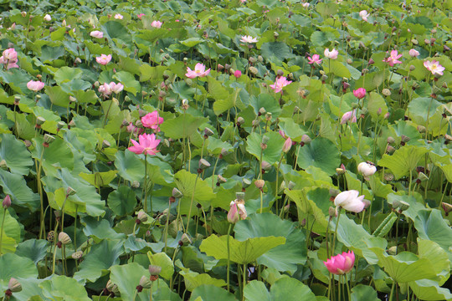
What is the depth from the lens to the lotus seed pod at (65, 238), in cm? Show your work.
Edges: (58, 239), (71, 239)
True size parallel to the image plane ≈ 8.3 cm
Apparent size = 71 - 58 = 13 px
Focal length ≈ 1060 px
Depth = focal length × true size / apparent size = 1060 × 8.3 / 13 = 676.8 cm
